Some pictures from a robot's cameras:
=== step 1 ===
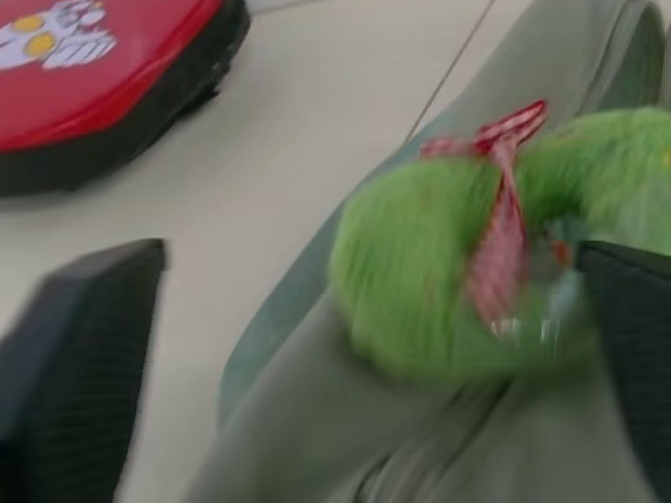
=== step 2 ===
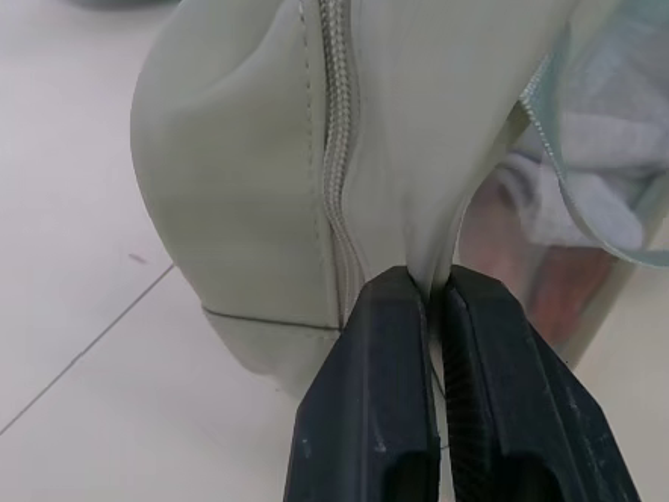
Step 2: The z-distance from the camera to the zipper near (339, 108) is 4 inches.
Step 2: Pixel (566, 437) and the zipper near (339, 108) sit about 3 inches from each other.
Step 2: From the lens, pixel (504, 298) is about 3 inches away.
